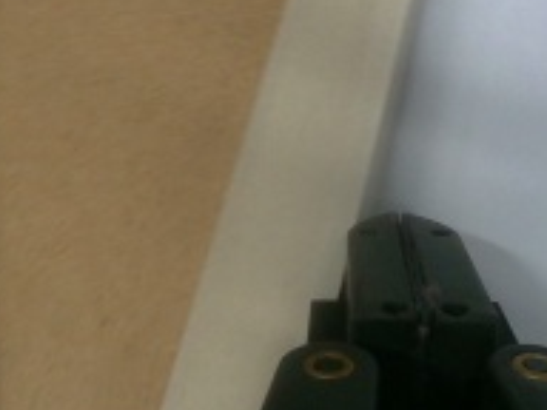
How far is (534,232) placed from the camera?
0.113 metres

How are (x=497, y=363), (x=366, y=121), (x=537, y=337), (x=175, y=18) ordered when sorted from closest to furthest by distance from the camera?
(x=497, y=363)
(x=537, y=337)
(x=366, y=121)
(x=175, y=18)

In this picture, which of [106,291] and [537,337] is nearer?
[537,337]

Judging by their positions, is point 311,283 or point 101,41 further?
point 101,41

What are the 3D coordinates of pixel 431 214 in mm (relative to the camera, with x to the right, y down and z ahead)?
(33, 2, 125)

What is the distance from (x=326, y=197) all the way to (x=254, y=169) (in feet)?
0.068

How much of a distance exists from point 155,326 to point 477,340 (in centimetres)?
8.1

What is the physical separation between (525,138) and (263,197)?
56 mm

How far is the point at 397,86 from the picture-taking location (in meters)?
0.134

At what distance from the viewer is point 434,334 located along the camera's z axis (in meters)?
0.075

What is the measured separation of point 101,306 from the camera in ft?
0.460

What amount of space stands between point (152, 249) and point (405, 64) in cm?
7.0

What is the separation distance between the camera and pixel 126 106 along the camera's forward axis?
15.7 cm

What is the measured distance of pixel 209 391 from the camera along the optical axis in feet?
0.406

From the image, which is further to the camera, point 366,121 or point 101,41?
point 101,41

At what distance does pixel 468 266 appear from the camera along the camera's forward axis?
0.087 m

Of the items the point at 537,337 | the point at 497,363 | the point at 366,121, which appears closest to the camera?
the point at 497,363

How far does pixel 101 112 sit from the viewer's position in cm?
15.7

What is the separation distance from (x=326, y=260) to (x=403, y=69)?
46 millimetres

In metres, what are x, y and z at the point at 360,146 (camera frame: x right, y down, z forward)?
(0.019, -0.012, 0.130)

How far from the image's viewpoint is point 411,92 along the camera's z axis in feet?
0.438

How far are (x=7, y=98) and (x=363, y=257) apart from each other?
0.112 meters

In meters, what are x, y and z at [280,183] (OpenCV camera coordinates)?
(0.002, -0.005, 0.137)
